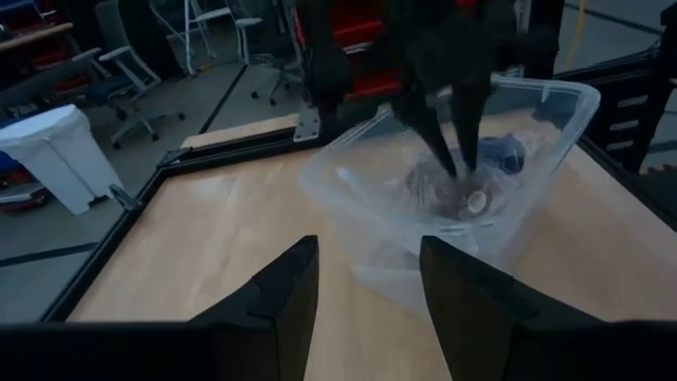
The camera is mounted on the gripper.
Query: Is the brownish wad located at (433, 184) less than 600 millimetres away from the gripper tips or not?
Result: yes
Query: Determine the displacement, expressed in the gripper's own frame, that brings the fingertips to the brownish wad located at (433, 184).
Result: right 80 millimetres / down 51 millimetres / forward 224 millimetres
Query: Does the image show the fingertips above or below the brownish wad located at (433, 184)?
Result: below
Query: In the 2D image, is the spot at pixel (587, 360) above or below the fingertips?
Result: below
